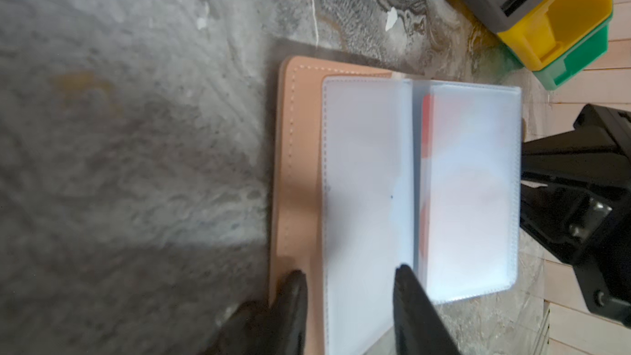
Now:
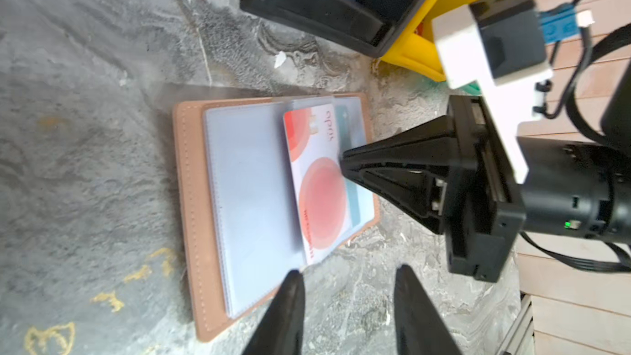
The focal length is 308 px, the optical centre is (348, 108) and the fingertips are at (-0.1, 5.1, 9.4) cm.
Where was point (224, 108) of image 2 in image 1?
[348, 79]
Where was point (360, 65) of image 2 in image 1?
[459, 40]
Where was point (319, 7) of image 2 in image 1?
out of view
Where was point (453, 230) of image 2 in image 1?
[600, 264]
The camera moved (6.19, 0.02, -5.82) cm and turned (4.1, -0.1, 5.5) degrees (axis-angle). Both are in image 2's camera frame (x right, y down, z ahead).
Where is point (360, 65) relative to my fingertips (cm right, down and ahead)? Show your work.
Same point in image 1: (459, 40)
Lens distortion: small
Corrected for the turn = (459, 40) rotated by (-4.1, 0.1, -5.5) degrees = (452, 53)
Parallax in x = 452 - 360 = 92 px
Pixels from centre = 452 - 348 = 104 px
Depth = (focal length × move right - pixels from centre × move ahead) / parallax = (308 × 6.19 - 104 × (-5.82)) / 92 = (1906.52 - (-605.28)) / 92 = 2511.8 / 92 = 27.3 cm
Right of the camera ≈ 1.0 cm
Down from the camera ≈ -3.6 cm
From the fingertips = (right, down, depth) - fingertips = (1.0, -3.6, 27.3) - (-0.1, 5.1, 9.4) = (1.1, -8.7, 17.9) cm
Between the fingers? no
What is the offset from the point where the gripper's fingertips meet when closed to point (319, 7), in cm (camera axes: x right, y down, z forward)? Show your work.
Same point in image 1: out of view, so can't triangulate
Depth ≈ 18.0 cm
Right of the camera ≈ -1.7 cm
Down from the camera ≈ -5.5 cm
From the fingertips = (right, down, depth) - fingertips = (-1.7, -5.5, 18.0) - (-0.1, 5.1, 9.4) = (-1.6, -10.6, 8.6) cm
Between the fingers? no
